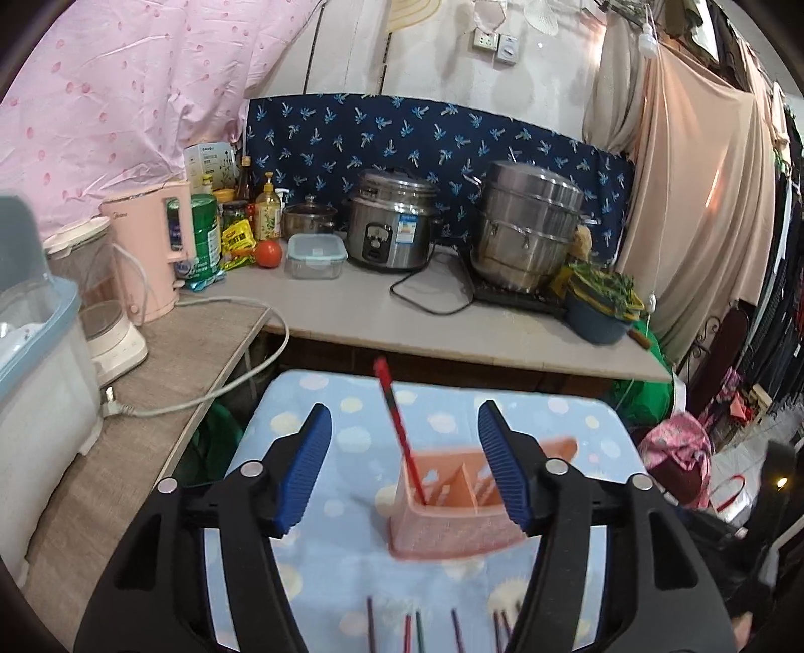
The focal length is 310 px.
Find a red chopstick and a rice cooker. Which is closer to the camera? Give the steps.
Red chopstick: at (400, 432), depth ≈ 23.3 cm
Rice cooker: at (390, 226), depth ≈ 75.9 cm
Comparison: 23.3 < 75.9
Answer: red chopstick
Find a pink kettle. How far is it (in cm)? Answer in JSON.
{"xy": [151, 251], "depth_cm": 40.5}
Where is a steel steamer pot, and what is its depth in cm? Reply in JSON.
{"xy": [528, 231], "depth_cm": 66.8}
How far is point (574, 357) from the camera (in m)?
0.641
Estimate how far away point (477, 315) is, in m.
0.731
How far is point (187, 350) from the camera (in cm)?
41.0
